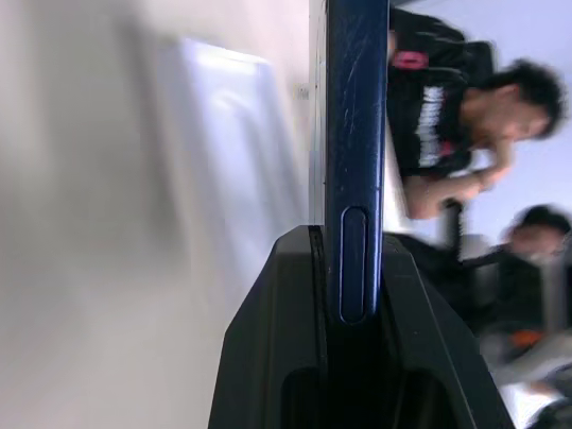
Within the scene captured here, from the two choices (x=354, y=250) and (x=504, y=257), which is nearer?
(x=354, y=250)

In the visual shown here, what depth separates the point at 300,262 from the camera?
2.99 inches

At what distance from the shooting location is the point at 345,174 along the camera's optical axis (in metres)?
0.064

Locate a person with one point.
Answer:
(452, 127)

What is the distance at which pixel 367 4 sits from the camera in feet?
0.207

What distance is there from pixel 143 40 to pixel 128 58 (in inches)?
0.64

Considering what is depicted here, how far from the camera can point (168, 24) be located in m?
0.223

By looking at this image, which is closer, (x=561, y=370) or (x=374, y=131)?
(x=374, y=131)

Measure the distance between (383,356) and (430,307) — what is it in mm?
11

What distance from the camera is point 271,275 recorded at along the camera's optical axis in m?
0.075

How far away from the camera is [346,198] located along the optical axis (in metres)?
0.064

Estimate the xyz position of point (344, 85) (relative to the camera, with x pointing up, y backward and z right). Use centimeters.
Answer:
(2.0, -6.4, 0.9)

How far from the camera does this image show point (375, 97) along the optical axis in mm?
65

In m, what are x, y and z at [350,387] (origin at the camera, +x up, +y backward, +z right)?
(-0.027, -0.065, 0.010)

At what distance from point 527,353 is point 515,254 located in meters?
0.052

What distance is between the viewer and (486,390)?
0.057 metres
